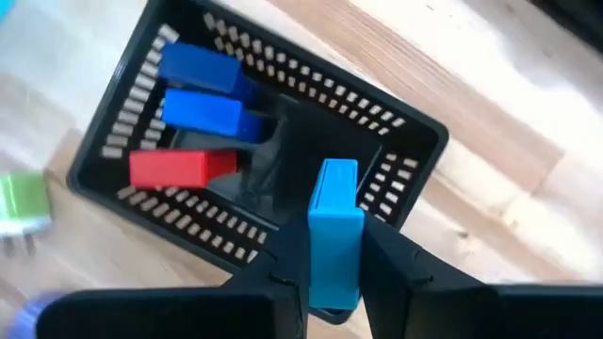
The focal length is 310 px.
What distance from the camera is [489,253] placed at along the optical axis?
20.3cm

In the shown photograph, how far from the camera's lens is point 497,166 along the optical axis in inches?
7.81

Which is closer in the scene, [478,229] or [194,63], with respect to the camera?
[194,63]

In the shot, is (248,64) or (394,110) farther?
(248,64)

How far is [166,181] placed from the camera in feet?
0.44

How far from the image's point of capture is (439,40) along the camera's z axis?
192 mm

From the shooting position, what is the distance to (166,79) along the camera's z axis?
0.434ft

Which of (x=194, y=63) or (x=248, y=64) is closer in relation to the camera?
(x=194, y=63)

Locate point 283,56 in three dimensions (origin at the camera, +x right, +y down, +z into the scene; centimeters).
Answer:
(-1.2, -5.4, 14.6)

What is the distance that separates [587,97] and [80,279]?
0.36 metres

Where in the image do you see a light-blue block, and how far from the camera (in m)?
[335,226], 0.087 m

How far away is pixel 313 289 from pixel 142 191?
119 mm

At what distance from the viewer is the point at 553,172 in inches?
7.84

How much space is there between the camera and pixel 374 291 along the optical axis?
0.261 ft

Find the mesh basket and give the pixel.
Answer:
(414, 141)

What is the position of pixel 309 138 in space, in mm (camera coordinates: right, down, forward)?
(1, -19, 193)

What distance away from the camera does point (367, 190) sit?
185 millimetres

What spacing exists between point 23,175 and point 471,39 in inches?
11.26

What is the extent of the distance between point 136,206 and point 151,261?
70 millimetres
